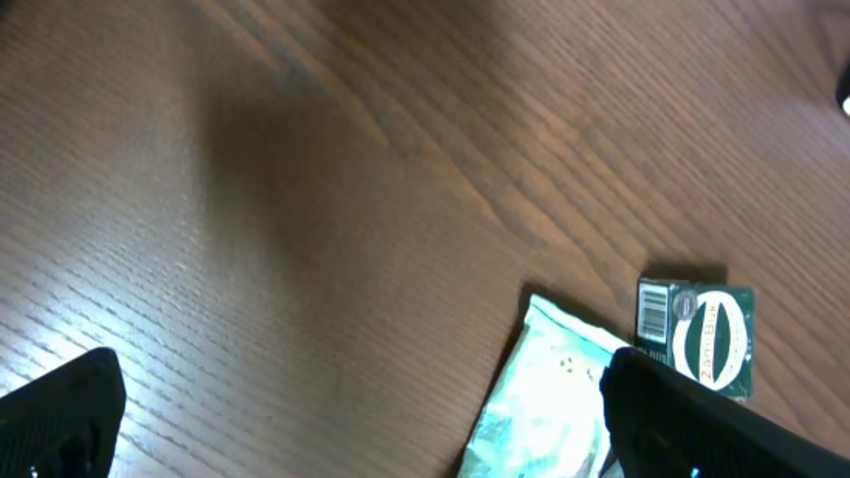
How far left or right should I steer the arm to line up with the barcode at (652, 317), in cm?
16.5 right
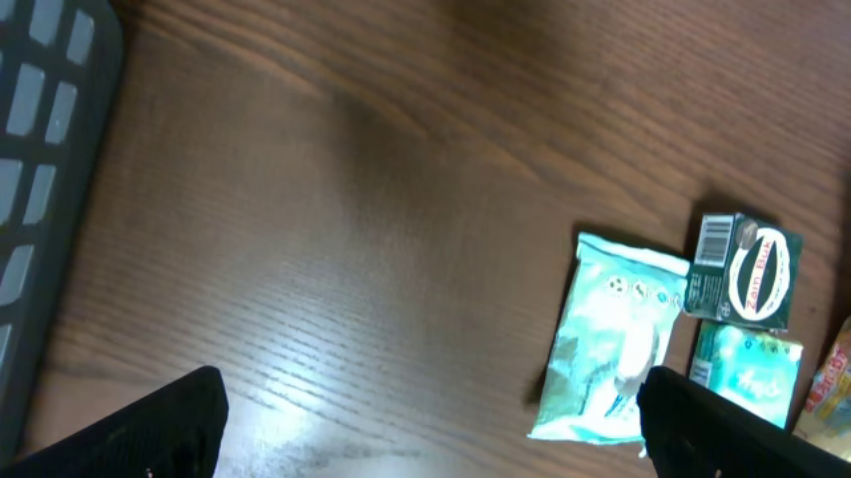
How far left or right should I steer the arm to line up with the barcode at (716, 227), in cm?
17.4 right
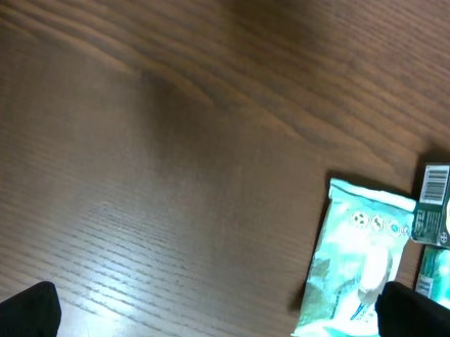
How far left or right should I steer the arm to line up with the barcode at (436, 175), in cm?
17.3 right
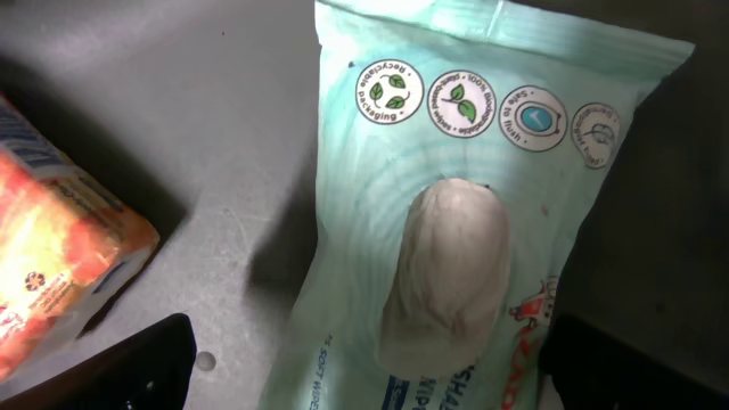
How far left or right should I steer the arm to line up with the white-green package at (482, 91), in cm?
2.7 right
